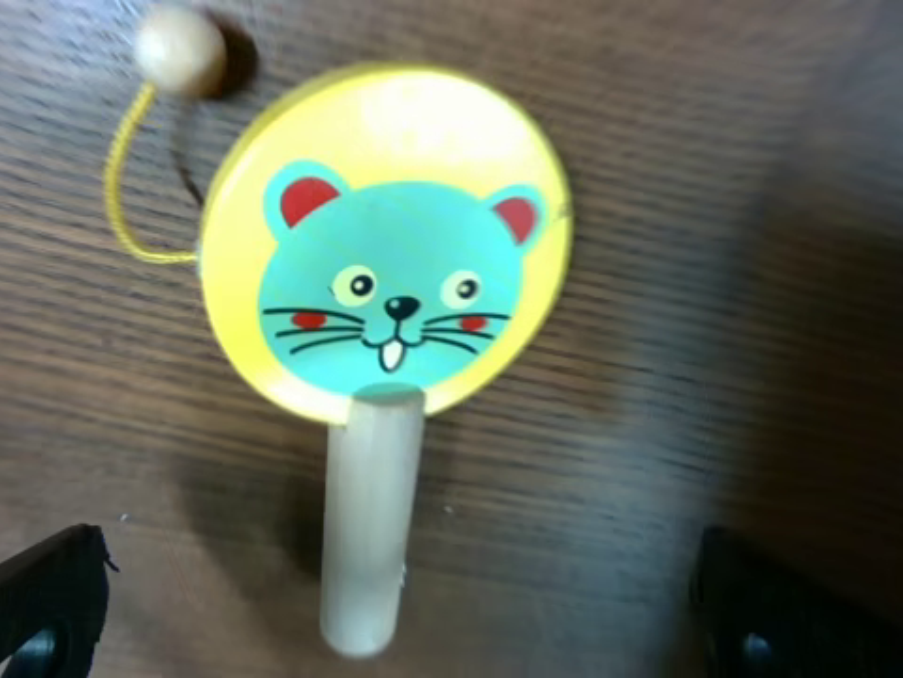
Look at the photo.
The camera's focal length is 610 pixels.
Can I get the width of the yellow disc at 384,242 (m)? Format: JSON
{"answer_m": 0.049}
